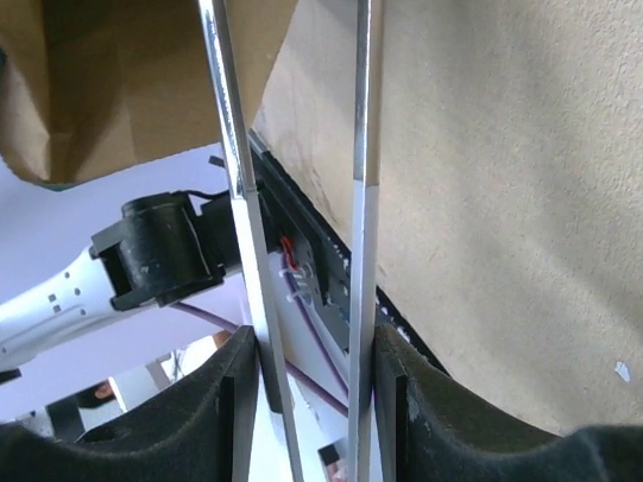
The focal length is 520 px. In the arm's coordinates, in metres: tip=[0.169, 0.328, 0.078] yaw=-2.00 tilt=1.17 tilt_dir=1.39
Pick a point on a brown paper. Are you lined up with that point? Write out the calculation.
Brown paper: at (107, 97)
Spot straight below the gripper: (515, 250)
Offset right in the image ≈ -0.110 m
Offset up in the image ≈ 0.005 m
Image right, in the arm's axes = (cos(yaw), sin(yaw)) = (cos(-2.00), sin(-2.00)) = (-0.416, -0.909)
Image up, in the arm's axes = (-sin(yaw), cos(yaw)) = (0.909, -0.416)
Move = offset right · image right + offset up · image up = -0.110 · (-0.416, -0.909) + 0.005 · (0.909, -0.416) = (0.050, 0.098) m
Target = tip + move = (0.169, 0.328) + (0.050, 0.098) = (0.219, 0.426) m
Length of the move = √(0.050² + 0.098²) = 0.110 m
Lined up (within 0.02 m)? 0.110 ≥ 0.02, so no
